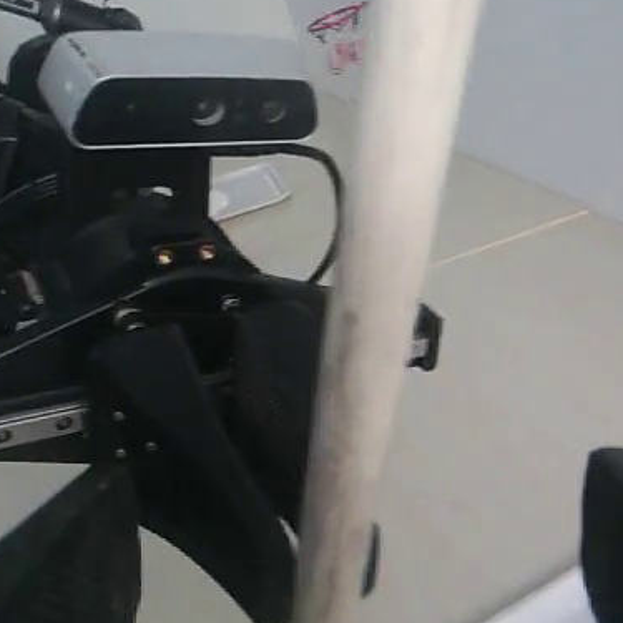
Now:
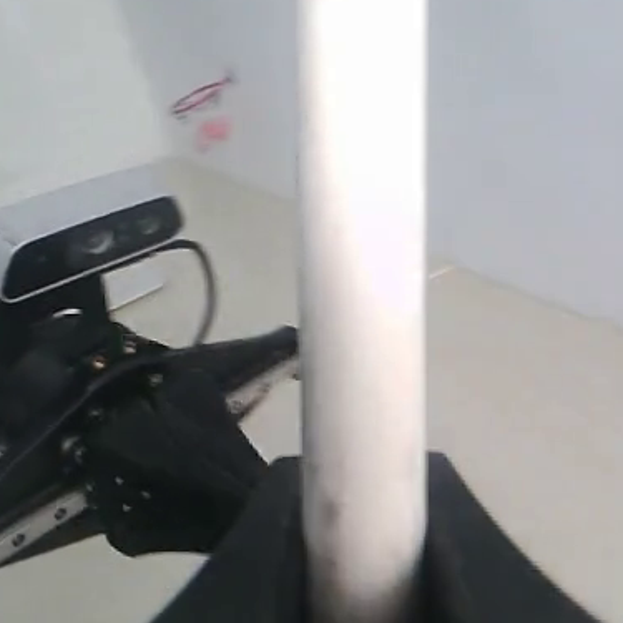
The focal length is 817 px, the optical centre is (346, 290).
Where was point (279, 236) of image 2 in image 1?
hidden
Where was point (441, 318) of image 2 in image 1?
[576, 262]
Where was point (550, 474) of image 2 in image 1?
out of view
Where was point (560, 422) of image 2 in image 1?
out of view
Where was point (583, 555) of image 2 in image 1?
out of view
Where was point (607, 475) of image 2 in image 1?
out of view
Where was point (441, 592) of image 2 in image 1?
on the gripper
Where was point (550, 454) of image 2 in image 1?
out of view
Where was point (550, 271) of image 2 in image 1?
out of view
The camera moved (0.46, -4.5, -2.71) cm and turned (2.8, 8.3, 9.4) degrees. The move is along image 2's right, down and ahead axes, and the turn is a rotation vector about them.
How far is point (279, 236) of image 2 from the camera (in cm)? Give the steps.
In image 1: hidden, so can't triangulate
Estimated depth ~ 127.0 cm
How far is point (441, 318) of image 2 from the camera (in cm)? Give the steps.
In image 1: (576, 262)
Lens distortion: small
Without the rotation = (576, 262) rotated by (-2.8, -8.3, -9.4) degrees = (449, 276)
Parallax in y = 276 - 318 = -42 px
Pixels from centre = 276 - 290 = -14 px
Depth = (focal length * move down - pixels from centre * move ahead) / parallax = (817 * (-4.5) - (-14) * (-2.71)) / (-42) = (-3676.5 - 37.94) / (-42) = -3714.44 / (-42) = 88.4 cm
